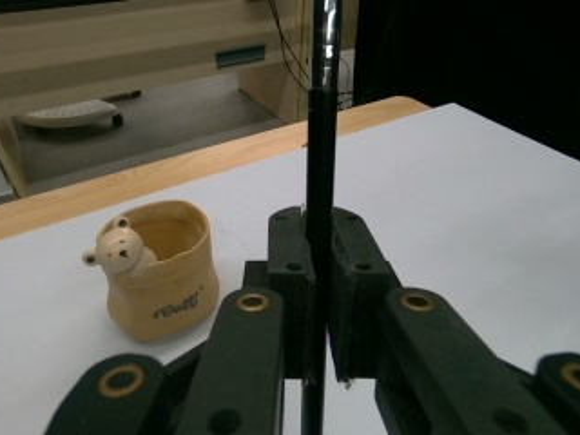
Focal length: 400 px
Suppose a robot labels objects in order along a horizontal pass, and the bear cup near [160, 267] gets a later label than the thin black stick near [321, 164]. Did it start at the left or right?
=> Right
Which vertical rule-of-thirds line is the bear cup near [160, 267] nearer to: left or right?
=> Left
